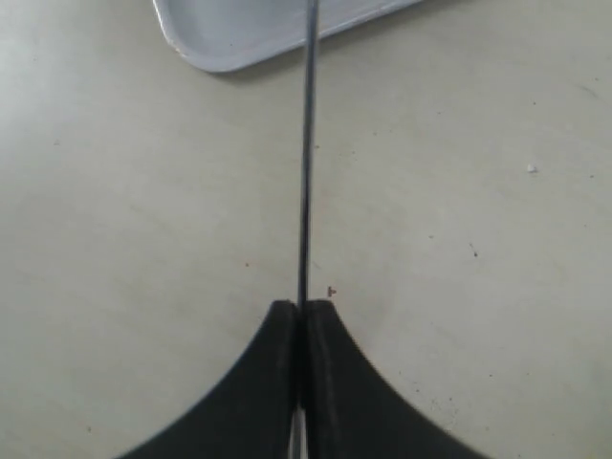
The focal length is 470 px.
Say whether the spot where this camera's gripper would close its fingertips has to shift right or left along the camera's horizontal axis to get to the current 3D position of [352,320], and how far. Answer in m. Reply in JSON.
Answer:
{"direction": "right", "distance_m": 0.024}

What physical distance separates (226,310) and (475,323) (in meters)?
0.12

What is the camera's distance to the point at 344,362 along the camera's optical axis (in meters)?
0.09

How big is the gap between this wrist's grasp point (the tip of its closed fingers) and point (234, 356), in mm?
129

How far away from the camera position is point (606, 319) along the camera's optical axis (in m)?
0.22

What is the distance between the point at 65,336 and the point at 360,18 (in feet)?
0.72

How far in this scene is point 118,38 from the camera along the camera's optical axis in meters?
0.25

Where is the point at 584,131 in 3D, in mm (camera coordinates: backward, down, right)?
(-226, -37, 133)

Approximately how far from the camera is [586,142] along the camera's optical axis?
0.23 meters

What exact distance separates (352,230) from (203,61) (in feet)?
0.38

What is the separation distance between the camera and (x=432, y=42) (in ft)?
0.78

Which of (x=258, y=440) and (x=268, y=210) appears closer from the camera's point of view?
(x=258, y=440)

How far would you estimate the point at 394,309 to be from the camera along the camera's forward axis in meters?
0.23

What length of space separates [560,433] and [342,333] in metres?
0.18

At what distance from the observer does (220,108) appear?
24.6 centimetres

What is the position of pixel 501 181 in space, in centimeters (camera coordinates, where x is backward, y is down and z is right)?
(-22.9, -1.4, 9.5)

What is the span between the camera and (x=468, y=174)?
231 mm

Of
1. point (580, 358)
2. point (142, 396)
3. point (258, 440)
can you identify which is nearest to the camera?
point (258, 440)

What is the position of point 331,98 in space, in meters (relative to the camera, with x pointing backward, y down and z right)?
(-0.240, -0.057, 0.014)

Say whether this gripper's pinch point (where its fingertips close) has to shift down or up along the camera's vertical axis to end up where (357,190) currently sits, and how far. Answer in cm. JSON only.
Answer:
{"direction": "up", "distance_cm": 4.2}

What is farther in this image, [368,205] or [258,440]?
[368,205]

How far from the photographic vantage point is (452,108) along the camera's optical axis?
0.23 metres

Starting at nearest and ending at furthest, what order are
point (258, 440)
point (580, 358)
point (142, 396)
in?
point (258, 440)
point (580, 358)
point (142, 396)

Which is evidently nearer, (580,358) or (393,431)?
(393,431)

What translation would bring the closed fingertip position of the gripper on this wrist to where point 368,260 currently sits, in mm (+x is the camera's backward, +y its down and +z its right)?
(-113, -7, 32)

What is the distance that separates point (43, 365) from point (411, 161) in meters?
0.22

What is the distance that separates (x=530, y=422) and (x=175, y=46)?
0.25 meters
